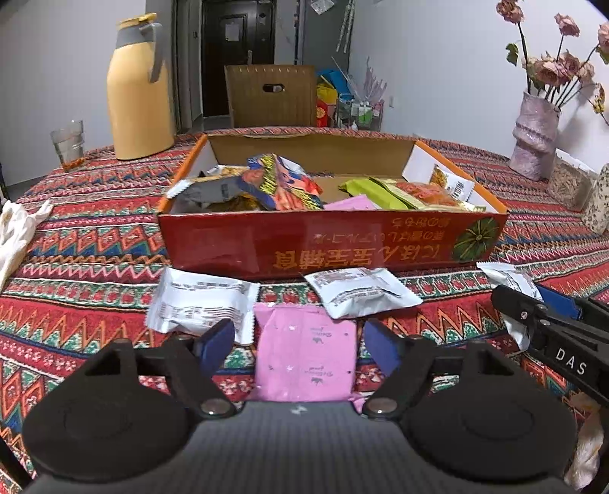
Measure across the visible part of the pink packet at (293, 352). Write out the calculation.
Physical span ≈ 6.2 cm
Endpoints: (257, 351), (355, 356)
Apparent span = √((355 − 257)² + (356 − 351)²) = 98 px
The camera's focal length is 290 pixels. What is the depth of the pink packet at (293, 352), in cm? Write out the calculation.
Distance = focal length × physical span / apparent span = 290 × 6.2 / 98 = 18.3 cm
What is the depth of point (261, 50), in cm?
373.6
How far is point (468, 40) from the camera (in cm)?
83.4
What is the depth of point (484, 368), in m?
0.078
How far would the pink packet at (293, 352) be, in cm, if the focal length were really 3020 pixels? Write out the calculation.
Distance = focal length × physical span / apparent span = 3020 × 6.2 / 98 = 191.1 cm
